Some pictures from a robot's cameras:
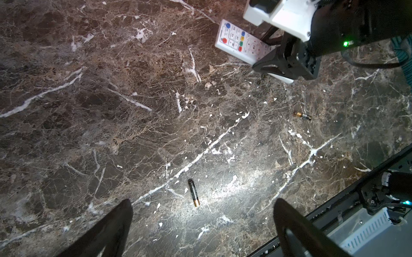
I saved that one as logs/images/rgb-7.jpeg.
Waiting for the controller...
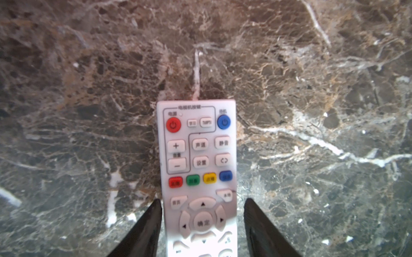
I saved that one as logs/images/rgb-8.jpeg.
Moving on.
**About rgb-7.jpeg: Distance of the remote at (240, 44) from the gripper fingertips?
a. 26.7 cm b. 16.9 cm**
a

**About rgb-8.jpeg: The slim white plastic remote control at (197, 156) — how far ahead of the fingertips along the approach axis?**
0.8 cm

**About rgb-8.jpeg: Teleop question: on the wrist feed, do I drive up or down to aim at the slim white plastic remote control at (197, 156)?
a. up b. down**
a

